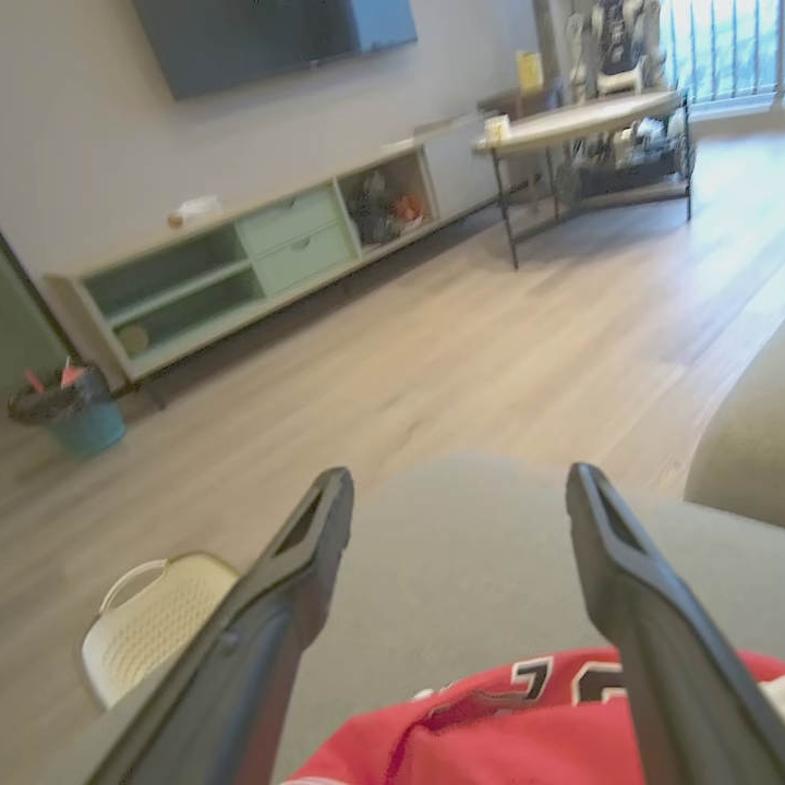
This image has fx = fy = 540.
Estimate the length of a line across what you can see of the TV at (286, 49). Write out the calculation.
True span ≈ 86.6 cm
Opposite edges: (154, 49), (386, 49)
Apparent span = 386 − 154 = 232 px
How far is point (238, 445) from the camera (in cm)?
144.9
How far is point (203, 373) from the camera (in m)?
1.973
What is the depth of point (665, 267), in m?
1.623
